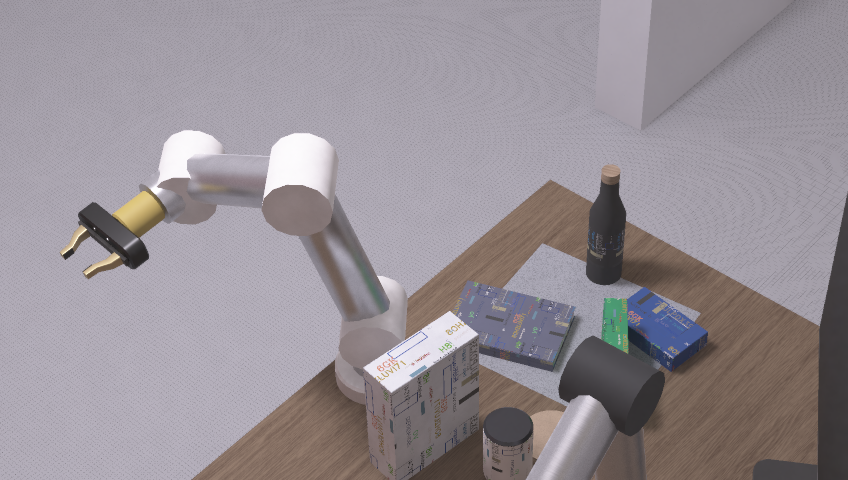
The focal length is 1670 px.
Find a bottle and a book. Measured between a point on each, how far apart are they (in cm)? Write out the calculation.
Bottle: pixel (606, 230), depth ≈ 270.2 cm
Book: pixel (515, 324), depth ≈ 270.0 cm
Gap in the image plane ≈ 21.2 cm
Depth gap = 270.2 - 270.0 = 0.2 cm
Straight-line distance = √(gap in the image plane² + depth gap²) = √(21.2² + 0.2²) = 21.2 cm
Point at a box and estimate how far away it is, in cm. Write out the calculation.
Position in the image: (662, 330)
Edge pixels: (627, 307), (693, 354)
Size in pixels = √((693 - 627)² + (354 - 307)²) = 81 px
True size ≈ 13.2 cm
Depth = focal length · true size / size in pixels = 1670 · 13.2 / 81 = 272.1 cm
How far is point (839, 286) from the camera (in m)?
2.325
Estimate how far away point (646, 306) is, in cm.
270.8
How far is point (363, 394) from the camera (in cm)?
259.5
